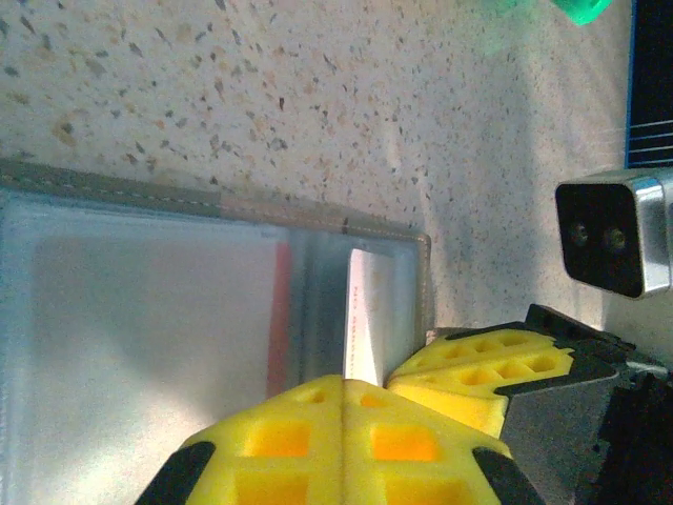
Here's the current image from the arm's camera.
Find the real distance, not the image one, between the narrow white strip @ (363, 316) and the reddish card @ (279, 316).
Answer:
1.2 inches
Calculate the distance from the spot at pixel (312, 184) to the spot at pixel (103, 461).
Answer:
3.5 inches
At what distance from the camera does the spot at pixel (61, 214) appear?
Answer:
3.0 inches
